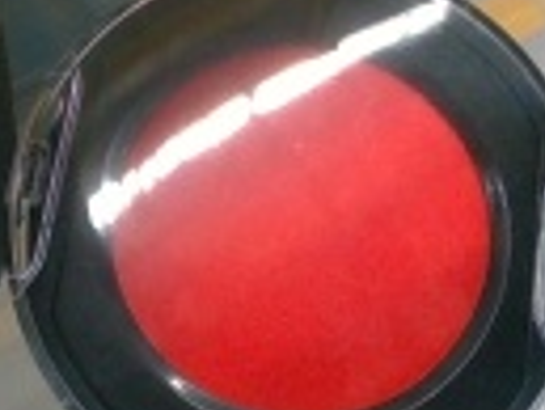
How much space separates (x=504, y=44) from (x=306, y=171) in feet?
0.078

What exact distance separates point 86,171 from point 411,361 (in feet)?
0.118

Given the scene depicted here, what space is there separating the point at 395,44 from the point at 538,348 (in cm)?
3.3

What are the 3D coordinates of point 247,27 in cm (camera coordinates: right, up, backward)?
(-0.3, 1.8, -9.2)

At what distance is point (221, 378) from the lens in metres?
0.087

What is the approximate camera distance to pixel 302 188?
0.296 ft

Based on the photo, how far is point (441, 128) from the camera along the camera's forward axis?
0.091 m

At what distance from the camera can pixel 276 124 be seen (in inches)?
3.58

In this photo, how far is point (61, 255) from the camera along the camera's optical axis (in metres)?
0.088

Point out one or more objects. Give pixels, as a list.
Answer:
- clear lid (302,268)

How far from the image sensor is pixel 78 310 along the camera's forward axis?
0.087 metres

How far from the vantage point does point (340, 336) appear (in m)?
0.088

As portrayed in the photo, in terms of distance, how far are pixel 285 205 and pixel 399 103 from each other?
0.015 metres

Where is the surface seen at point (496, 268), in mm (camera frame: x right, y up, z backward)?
(21, -6, -89)

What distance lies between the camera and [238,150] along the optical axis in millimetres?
90
